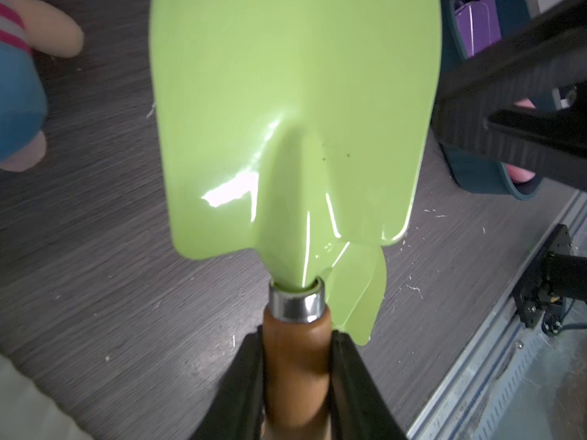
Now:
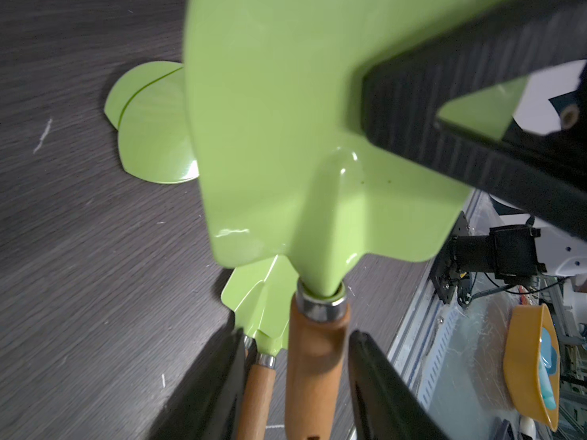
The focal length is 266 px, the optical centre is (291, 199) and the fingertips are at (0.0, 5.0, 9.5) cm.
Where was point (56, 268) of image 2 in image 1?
[156, 223]
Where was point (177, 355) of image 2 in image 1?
[247, 321]
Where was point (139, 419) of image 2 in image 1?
[211, 370]
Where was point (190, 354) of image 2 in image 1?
[258, 322]
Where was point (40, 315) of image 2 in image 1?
[143, 262]
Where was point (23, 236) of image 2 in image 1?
[135, 190]
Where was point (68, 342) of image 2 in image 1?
[162, 289]
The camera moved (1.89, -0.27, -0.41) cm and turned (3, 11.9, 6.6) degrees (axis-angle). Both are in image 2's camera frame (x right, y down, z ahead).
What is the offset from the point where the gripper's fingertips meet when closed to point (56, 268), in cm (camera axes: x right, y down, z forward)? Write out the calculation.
Same point in image 1: (156, 223)
Lens distortion: small
With the camera's turn undone = (156, 223) rotated by (-3, -11.9, -6.6) degrees = (81, 263)
Parallax in x = 81 − 56 = 25 px
Pixels from centre = 81 − 291 = -210 px
Depth = (focal length × move right − pixels from centre × move ahead) ÷ parallax = (266 × 1.89 − (-210) × (-0.41)) ÷ 25 = (502.74 − 86.1) ÷ 25 = 416.64 ÷ 25 = 16.7 cm
Right of the camera ≈ -14.9 cm
Down from the camera ≈ 4.1 cm
From the fingertips = (right, down, depth) − fingertips = (-14.9, 4.1, 16.7) − (0.0, 5.0, 9.5) = (-14.9, -0.9, 7.2) cm
Between the fingers? no
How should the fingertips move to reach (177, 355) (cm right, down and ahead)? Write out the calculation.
Same point in image 1: (247, 321)
Lens distortion: small
With the camera's turn undone = (247, 321) rotated by (-3, -11.9, -6.6) degrees = (202, 353)
Parallax in x = 202 − 177 = 25 px
Pixels from centre = 202 − 291 = -89 px
Depth = (focal length × move right − pixels from centre × move ahead) ÷ parallax = (266 × 1.89 − (-89) × (-0.41)) ÷ 25 = (502.74 − 36.49) ÷ 25 = 466.25 ÷ 25 = 18.6 cm
Right of the camera ≈ -8.0 cm
Down from the camera ≈ 10.3 cm
From the fingertips = (right, down, depth) − fingertips = (-8.0, 10.3, 18.6) − (0.0, 5.0, 9.5) = (-8.0, 5.3, 9.1) cm
Between the fingers? no
